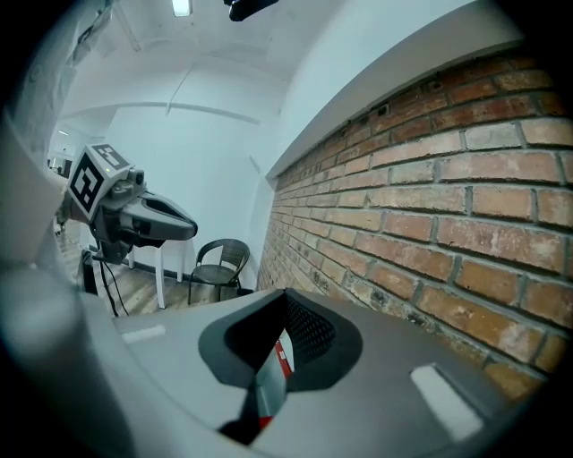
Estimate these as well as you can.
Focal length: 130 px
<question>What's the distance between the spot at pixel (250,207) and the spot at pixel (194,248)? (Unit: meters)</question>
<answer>Approximately 0.820 m.</answer>
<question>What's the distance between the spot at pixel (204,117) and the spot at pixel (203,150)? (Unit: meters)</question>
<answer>Approximately 0.452 m.</answer>
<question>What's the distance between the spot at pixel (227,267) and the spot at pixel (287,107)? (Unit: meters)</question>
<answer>Approximately 1.695 m.</answer>
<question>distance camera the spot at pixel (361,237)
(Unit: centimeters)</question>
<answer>33.6 cm from the camera.</answer>
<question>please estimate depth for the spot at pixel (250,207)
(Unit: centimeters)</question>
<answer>Around 149.4 cm.</answer>
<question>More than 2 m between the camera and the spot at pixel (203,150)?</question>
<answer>no</answer>
